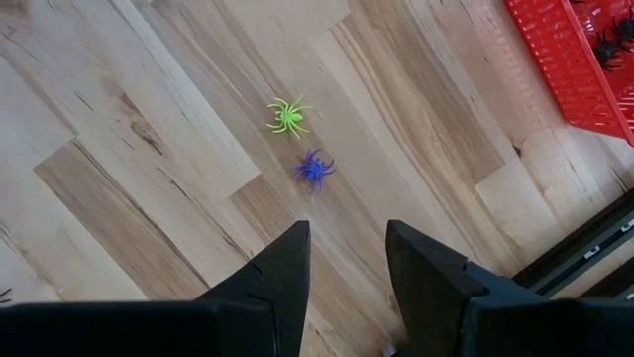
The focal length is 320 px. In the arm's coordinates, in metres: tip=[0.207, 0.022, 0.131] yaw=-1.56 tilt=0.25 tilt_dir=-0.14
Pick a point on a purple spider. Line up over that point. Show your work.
Purple spider: at (314, 168)
Spot straight below the gripper: (328, 182)
Gap right in the image ≈ -0.011 m
Gap up in the image ≈ 0.011 m
Image right, in the arm's axes = (cos(yaw), sin(yaw)) = (cos(-1.56), sin(-1.56)) = (0.011, -1.000)
Image up, in the arm's axes = (-sin(yaw), cos(yaw)) = (1.000, 0.011)
Move = gap right × image right + gap up × image up = -0.011 × (0.011, -1.000) + 0.011 × (1.000, 0.011) = (0.011, 0.011) m
New position = tip + move = (0.207, 0.022) + (0.011, 0.011) = (0.218, 0.033) m
Distance to move = √(0.011² + 0.011²) = 0.016 m
Already lined up (within 0.02 m)? 0.016 < 0.02, so yes
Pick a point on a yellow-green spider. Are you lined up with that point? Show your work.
Yellow-green spider: at (288, 117)
Spot straight below the gripper: (328, 182)
Gap right in the image ≈ -0.030 m
Gap up in the image ≈ 0.050 m
Image right, in the arm's axes = (cos(yaw), sin(yaw)) = (cos(-1.56), sin(-1.56)) = (0.011, -1.000)
Image up, in the arm's axes = (-sin(yaw), cos(yaw)) = (1.000, 0.011)
Move = gap right × image right + gap up × image up = -0.030 × (0.011, -1.000) + 0.050 × (1.000, 0.011) = (0.050, 0.031) m
New position = tip + move = (0.207, 0.022) + (0.050, 0.031) = (0.257, 0.053) m
Distance to move = √(0.050² + 0.031²) = 0.059 m
Lined up (within 0.02 m)? 0.059 ≥ 0.02, so no
